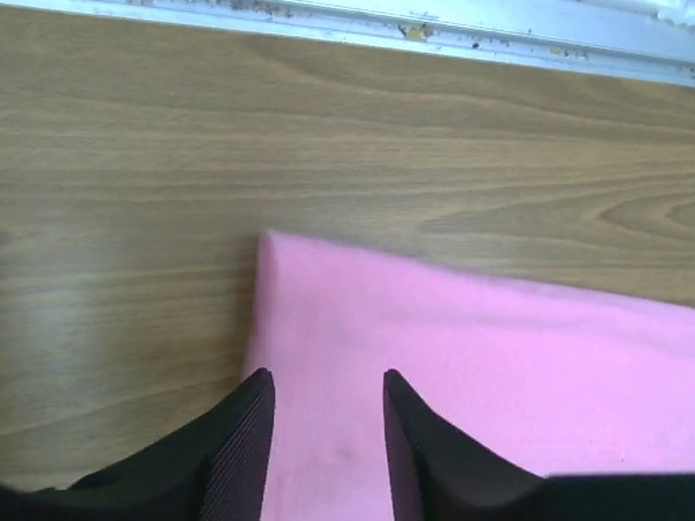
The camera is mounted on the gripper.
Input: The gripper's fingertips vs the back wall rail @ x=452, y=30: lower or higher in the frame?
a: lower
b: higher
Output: a
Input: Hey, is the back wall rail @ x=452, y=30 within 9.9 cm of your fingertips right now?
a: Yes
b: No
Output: b
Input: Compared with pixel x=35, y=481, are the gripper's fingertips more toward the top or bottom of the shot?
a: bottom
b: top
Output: b
